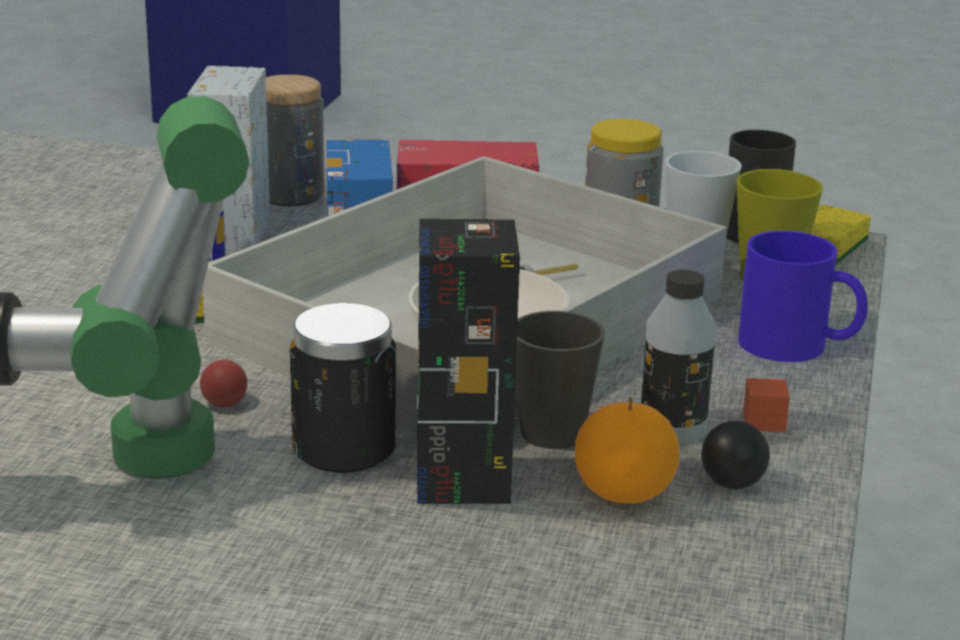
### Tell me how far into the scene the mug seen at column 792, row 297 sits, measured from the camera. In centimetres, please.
About 145 cm.

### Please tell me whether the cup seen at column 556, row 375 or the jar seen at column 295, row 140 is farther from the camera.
The jar.

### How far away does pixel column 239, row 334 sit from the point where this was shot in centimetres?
About 145 cm.

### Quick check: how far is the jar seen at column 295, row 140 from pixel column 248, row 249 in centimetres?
About 30 cm.

